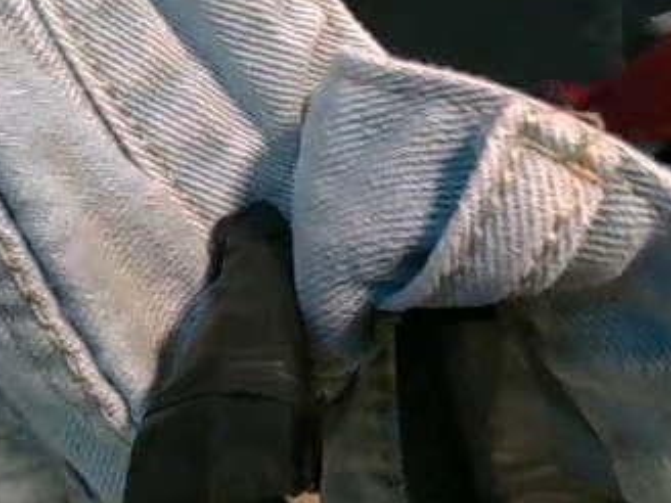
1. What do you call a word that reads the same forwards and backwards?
A word that reads the same in both directions is called a palindrome.
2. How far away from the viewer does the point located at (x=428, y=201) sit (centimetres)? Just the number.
7.0
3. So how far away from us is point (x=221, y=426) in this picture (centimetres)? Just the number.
6.4
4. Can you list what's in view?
I can see folded light blue denim-like fabric, dark gripper fingers, a dark background and something red at the upper right.
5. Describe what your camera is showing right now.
A close-up shows pale blue denim-like fabric bunched and folded around dark gripper fingers, with a dark area and a bit of red behind it.
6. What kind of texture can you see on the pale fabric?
The pale fabric has a ribbed texture of fine diagonal lines, like denim twill.
